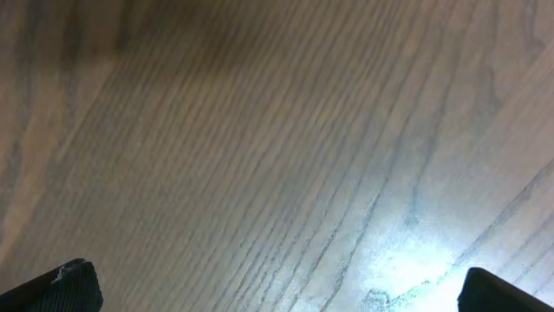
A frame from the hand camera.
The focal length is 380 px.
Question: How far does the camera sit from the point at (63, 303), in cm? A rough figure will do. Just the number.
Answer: 8

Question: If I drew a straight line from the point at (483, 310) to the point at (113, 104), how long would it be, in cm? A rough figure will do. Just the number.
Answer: 17

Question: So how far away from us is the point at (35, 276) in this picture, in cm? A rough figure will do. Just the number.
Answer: 20

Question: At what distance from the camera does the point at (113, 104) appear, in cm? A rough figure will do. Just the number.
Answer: 19

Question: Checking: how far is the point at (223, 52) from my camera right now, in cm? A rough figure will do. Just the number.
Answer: 19

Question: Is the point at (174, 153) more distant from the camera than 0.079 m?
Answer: Yes

